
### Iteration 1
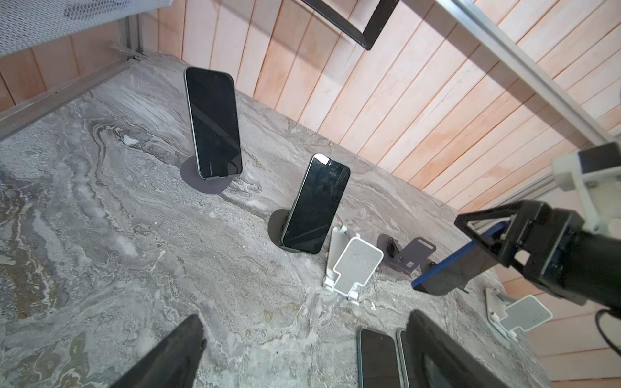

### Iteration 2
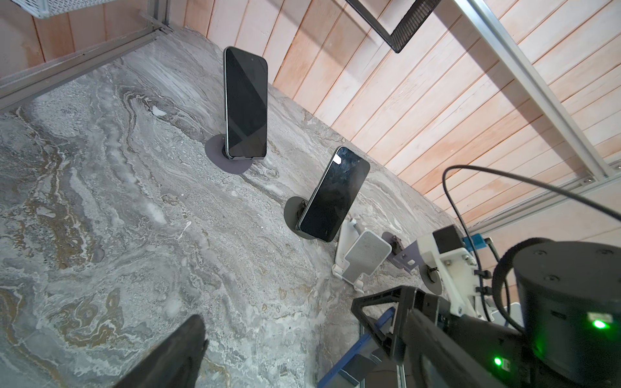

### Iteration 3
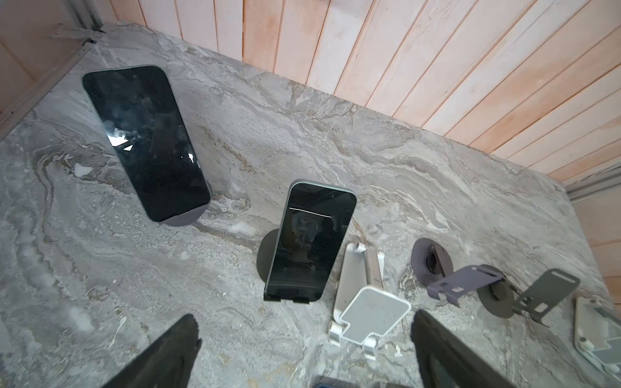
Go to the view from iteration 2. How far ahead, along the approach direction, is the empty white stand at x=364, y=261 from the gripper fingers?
Along the tool axis, the empty white stand at x=364, y=261 sits beyond the tool tip by 23.8 centimeters.
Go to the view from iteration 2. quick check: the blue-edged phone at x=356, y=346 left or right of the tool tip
The blue-edged phone at x=356, y=346 is positioned to the gripper's right.
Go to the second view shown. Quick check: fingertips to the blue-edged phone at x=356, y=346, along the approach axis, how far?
Measured along the approach axis, the fingertips are short of the blue-edged phone at x=356, y=346 by 9.0 centimeters.
